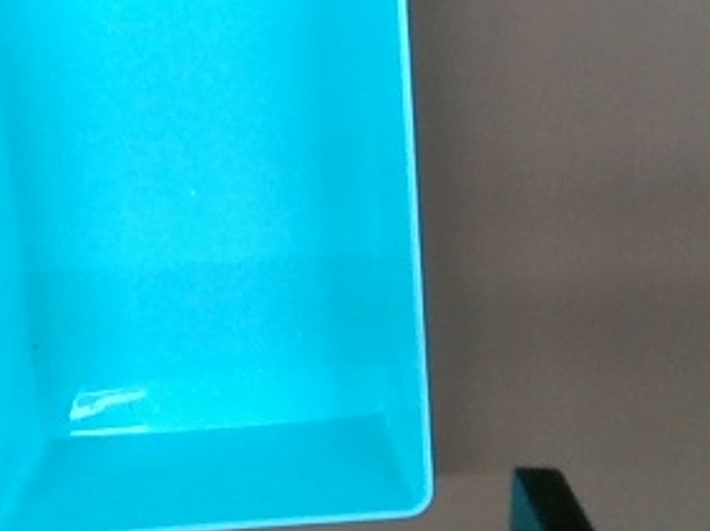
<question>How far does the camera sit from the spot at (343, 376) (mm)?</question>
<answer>Looks like 616 millimeters.</answer>
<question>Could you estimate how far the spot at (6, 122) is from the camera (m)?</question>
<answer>The camera is 0.555 meters from the spot at (6, 122).</answer>
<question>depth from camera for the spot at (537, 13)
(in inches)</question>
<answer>Close to 22.1 inches.</answer>
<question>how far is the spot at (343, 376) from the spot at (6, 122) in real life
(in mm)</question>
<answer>roughly 255 millimeters</answer>
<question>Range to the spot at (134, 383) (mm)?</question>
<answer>Roughly 609 millimeters.</answer>
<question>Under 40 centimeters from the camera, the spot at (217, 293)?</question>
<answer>No</answer>
